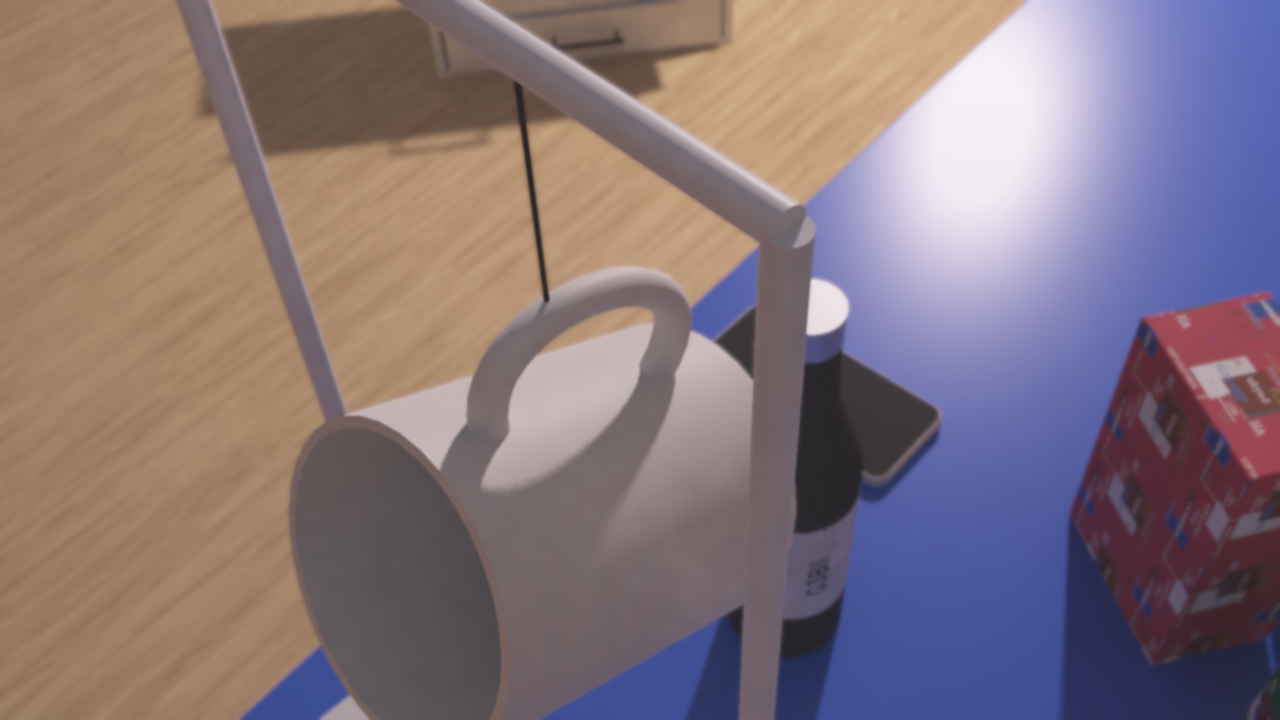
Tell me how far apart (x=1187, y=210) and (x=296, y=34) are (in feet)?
6.68

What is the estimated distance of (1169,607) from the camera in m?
0.63

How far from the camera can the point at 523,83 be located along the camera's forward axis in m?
0.24

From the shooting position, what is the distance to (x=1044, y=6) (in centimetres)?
103.3

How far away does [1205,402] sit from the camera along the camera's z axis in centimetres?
56.7

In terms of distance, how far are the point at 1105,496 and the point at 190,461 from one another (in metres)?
1.49

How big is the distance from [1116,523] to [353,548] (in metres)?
0.45

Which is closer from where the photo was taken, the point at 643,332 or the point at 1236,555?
the point at 643,332

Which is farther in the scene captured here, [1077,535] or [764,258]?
[1077,535]

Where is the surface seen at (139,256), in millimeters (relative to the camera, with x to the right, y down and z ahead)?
(-823, -170, 2153)

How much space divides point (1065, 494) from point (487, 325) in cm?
138.1

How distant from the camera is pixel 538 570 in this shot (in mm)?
296

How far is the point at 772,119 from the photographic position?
2322 millimetres

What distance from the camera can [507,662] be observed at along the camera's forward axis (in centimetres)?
29.2

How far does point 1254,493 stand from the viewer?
54.9 cm

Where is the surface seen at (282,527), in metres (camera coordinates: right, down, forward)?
(-0.488, 0.229, 1.790)

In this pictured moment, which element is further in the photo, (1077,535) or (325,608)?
(1077,535)
